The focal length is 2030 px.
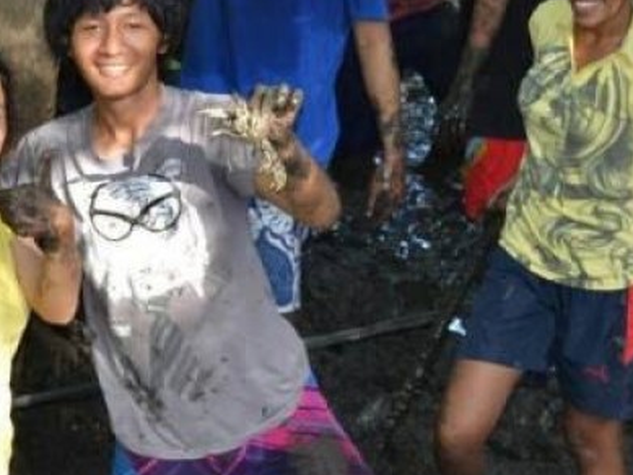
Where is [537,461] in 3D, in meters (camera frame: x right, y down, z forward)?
(0.52, 0.53, 4.80)

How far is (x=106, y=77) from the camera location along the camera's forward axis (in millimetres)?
3314

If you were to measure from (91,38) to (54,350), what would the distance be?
149 centimetres

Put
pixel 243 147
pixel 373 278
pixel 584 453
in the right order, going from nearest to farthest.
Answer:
pixel 243 147
pixel 584 453
pixel 373 278

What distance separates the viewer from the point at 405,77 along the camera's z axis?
6802 mm

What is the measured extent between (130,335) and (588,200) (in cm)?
99

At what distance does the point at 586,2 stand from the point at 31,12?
1.10 m

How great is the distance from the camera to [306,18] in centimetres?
426

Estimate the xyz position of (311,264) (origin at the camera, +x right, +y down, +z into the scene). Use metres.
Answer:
(-0.01, 0.07, 5.65)

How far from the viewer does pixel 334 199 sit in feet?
11.1

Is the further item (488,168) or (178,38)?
(488,168)

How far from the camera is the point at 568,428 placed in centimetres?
413

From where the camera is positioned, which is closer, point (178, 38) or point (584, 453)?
point (178, 38)

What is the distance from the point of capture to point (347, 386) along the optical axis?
5.08 m

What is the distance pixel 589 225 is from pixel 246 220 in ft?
2.53

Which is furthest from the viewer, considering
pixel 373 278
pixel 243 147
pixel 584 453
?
pixel 373 278

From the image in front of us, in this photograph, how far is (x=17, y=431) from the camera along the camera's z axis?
466 cm

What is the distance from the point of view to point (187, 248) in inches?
135

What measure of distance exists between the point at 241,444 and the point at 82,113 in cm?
64

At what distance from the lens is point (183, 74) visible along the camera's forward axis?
4433 millimetres

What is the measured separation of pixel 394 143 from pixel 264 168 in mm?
1099

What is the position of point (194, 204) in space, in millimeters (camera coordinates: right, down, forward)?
(-205, -56, 3419)

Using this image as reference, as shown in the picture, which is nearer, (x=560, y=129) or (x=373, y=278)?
(x=560, y=129)
